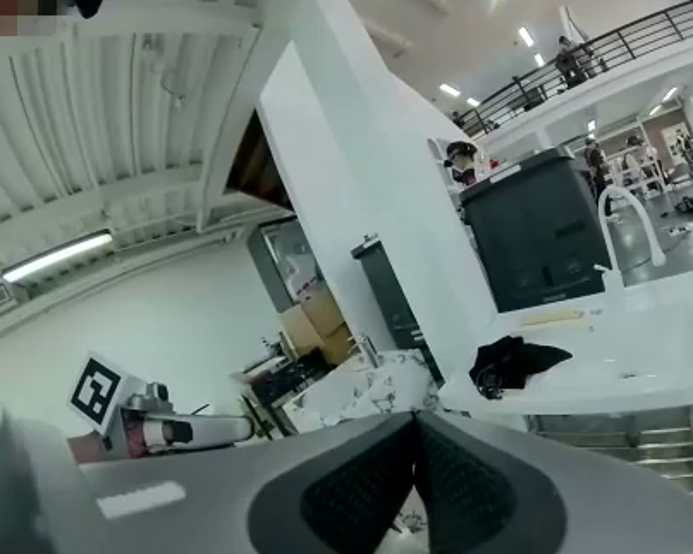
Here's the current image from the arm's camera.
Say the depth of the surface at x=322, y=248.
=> 1.783m
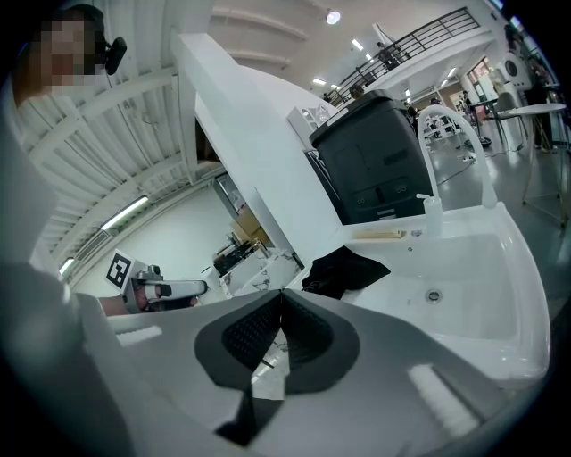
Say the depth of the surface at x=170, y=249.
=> 2.995m
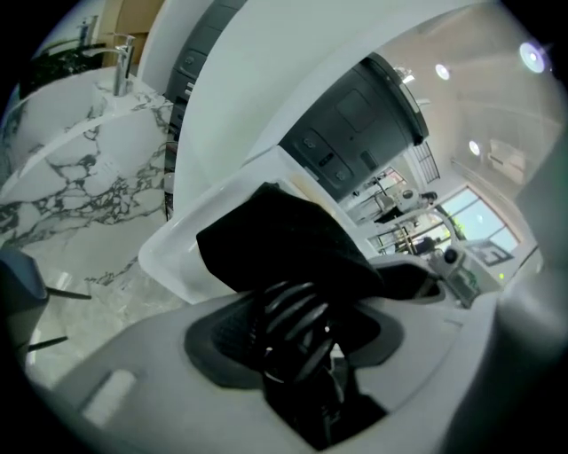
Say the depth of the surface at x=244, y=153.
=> 0.282m
